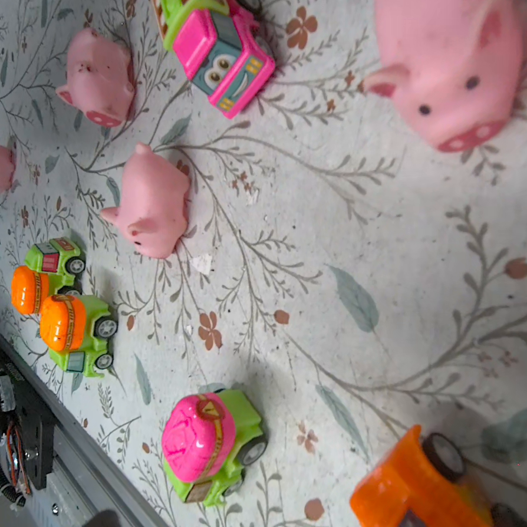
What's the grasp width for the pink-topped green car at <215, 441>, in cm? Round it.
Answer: 4 centimetres or so.
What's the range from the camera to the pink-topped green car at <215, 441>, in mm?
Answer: It's about 146 millimetres away.
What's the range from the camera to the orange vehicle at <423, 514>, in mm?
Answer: Depth: 94 millimetres.
